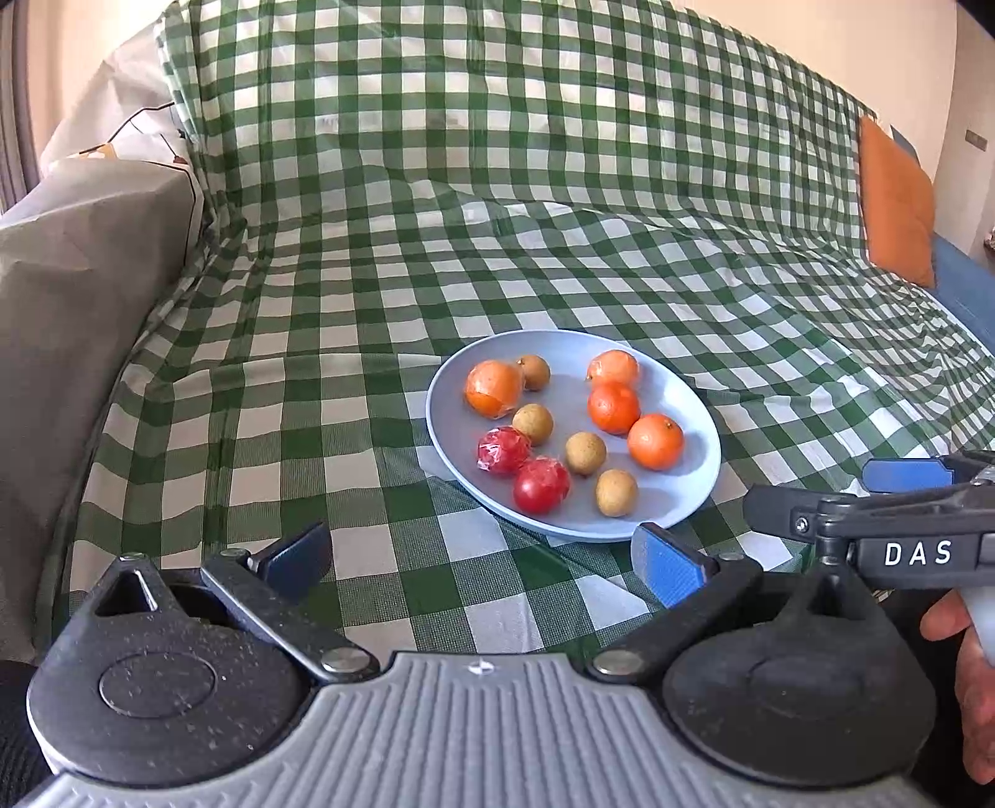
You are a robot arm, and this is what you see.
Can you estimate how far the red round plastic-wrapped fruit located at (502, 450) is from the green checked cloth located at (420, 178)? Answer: 47.2 cm.
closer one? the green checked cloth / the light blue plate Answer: The light blue plate.
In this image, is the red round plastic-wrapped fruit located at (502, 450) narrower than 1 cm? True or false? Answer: False.
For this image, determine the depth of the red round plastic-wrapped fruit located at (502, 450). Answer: 26.2 cm.
